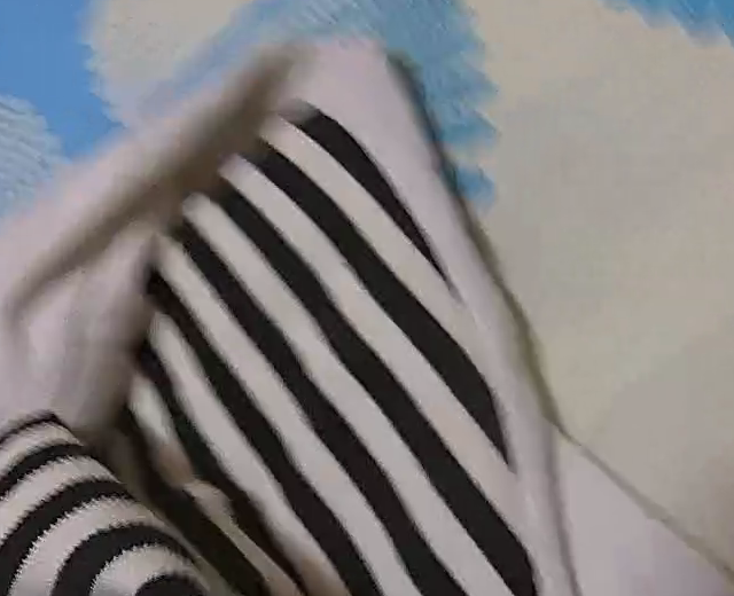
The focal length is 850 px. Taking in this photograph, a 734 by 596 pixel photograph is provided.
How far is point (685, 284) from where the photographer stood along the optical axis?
19.6 cm

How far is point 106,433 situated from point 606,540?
0.131 meters

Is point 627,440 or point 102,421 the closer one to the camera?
point 627,440

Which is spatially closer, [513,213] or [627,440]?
[627,440]

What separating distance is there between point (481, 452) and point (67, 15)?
0.273 meters

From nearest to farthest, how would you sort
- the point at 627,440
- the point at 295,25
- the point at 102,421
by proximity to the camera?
1. the point at 627,440
2. the point at 102,421
3. the point at 295,25

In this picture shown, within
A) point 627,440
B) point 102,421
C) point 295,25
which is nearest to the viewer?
point 627,440

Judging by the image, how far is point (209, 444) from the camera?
8.16 inches

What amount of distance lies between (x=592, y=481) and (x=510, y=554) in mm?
26

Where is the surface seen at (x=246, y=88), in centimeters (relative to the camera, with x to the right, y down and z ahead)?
(-3.3, -6.0, 23.7)

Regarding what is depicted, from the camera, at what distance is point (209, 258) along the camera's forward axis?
0.227m

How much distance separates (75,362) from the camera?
218mm

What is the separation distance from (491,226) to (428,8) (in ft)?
0.273

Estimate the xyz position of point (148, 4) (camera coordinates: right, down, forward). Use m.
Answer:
(-0.084, -0.120, 0.322)

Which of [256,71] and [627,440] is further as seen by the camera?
[256,71]

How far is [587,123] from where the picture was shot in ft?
0.732

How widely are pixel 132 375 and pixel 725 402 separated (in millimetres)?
152

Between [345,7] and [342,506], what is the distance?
0.168 m

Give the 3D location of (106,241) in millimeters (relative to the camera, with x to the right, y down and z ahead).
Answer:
(-72, -17, 230)

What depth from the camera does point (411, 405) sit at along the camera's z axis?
0.193m

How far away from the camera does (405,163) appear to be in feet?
0.714

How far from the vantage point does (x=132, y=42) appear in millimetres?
316

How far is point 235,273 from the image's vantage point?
0.729ft
